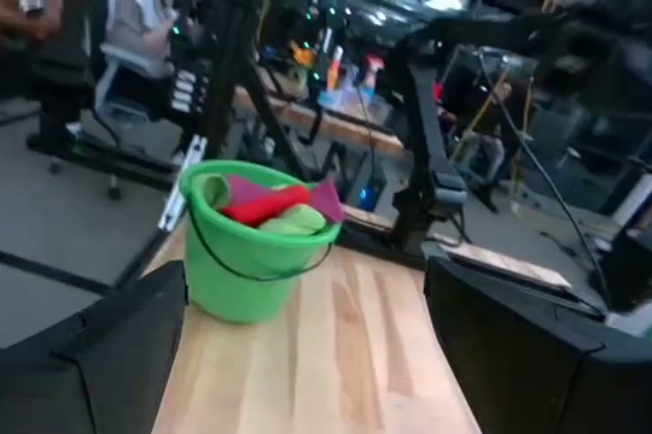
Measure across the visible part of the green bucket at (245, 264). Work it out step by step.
Real size ≈ 14.6 cm
Edge pixels: (186, 244), (336, 235)
Size in pixels = √((336 - 186)² + (244 - 235)²) = 150 px
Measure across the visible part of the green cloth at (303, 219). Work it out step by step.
Real size ≈ 5.1 cm
Edge pixels: (272, 218), (325, 221)
Size in pixels = √((325 - 272)² + (221 - 218)²) = 53 px
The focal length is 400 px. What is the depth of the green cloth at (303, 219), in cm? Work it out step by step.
Distance from the camera = focal length × real size / size in pixels = 400 × 5.1 / 53 = 38.5 cm
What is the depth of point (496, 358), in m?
0.078
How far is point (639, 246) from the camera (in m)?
2.918
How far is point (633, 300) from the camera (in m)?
2.808
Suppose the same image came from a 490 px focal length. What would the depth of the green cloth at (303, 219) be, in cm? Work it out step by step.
Distance from the camera = focal length × real size / size in pixels = 490 × 5.1 / 53 = 47.2 cm
